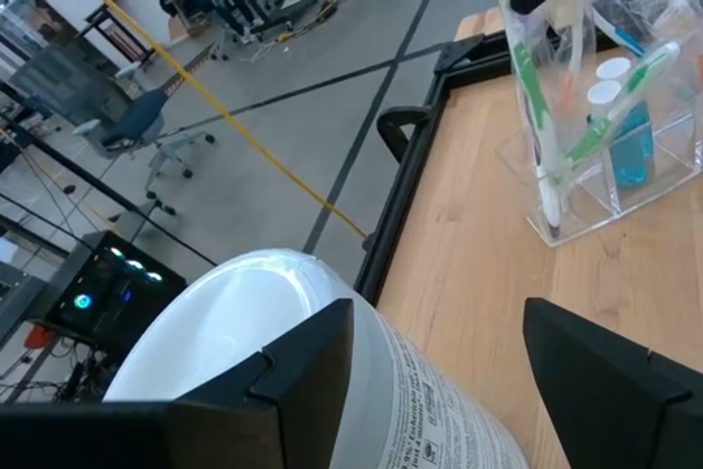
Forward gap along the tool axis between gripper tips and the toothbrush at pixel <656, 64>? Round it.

Still 0.19 m.

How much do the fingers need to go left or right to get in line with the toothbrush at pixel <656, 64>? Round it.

Just about 0.15 m to the right.

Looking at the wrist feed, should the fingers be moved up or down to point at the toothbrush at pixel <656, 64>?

Should be up.

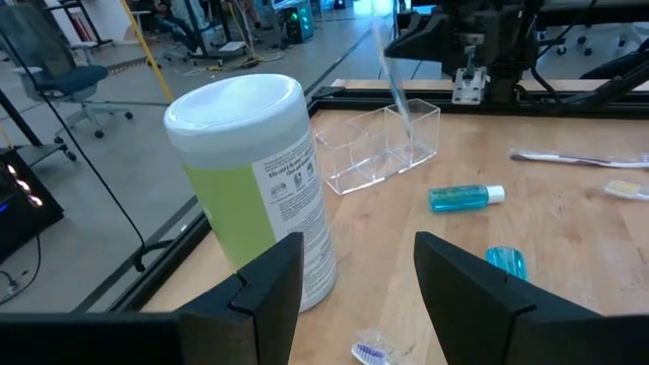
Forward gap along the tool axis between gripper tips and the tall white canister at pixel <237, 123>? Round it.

Still 0.12 m.

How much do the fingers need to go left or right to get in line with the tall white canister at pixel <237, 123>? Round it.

Just about 0.07 m to the left.

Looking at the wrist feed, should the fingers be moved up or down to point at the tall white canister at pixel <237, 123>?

Should be up.

